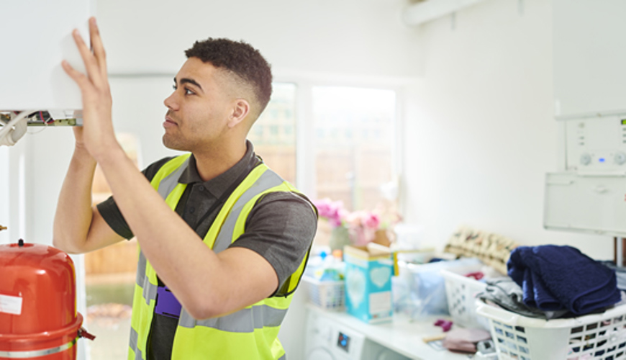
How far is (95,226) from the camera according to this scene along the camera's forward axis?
3.96 feet

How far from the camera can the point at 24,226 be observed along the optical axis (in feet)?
6.55

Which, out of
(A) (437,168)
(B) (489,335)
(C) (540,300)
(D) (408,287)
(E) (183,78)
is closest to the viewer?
(E) (183,78)

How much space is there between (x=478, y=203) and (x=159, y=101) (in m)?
1.69

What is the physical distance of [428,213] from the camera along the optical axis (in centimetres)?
293

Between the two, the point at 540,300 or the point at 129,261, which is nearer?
the point at 540,300

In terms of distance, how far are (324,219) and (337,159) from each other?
0.43m

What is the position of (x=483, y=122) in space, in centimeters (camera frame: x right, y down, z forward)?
(88, -29, 254)

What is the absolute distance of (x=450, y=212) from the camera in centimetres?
278

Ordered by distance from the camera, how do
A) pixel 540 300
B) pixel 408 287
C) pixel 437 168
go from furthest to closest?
pixel 437 168 > pixel 408 287 > pixel 540 300

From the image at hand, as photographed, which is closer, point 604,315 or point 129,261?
point 604,315

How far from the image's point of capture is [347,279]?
7.71ft

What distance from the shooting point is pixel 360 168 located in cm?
305

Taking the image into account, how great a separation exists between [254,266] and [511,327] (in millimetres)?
1061

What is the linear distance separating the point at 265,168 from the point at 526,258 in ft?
3.03

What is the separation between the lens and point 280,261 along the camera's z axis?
91cm

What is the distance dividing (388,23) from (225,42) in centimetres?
184

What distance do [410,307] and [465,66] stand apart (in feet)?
4.26

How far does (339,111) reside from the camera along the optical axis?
117 inches

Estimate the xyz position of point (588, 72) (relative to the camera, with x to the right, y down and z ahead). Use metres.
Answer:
(0.94, -0.37, 1.69)

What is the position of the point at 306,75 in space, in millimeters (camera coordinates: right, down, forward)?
(-37, -574, 2715)

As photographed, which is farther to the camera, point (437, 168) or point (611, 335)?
point (437, 168)

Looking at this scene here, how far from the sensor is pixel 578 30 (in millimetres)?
1718
